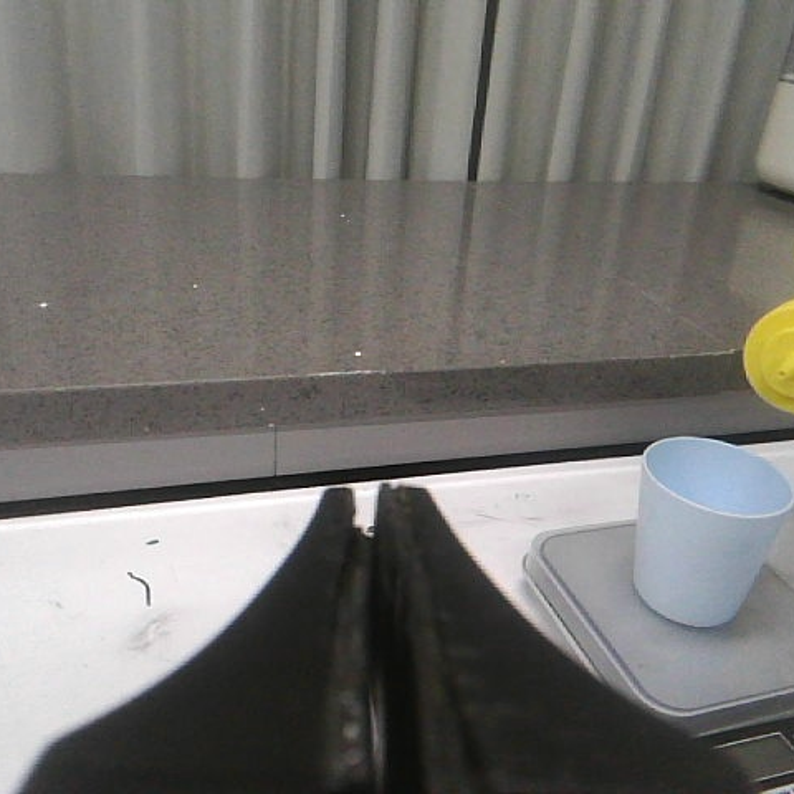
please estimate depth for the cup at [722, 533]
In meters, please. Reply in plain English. In this image, the depth of the cup at [722, 533] is roughly 0.407 meters.
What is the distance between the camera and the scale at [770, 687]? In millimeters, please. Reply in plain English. Looking through the camera, the scale at [770, 687] is about 413 millimeters away.
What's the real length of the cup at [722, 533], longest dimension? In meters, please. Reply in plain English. Measured along its longest side, the cup at [722, 533] is about 0.101 meters.
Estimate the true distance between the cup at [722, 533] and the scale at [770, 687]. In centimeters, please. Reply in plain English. In the real scene, the cup at [722, 533] and the scale at [770, 687] are separated by 8.3 centimeters, point to point.
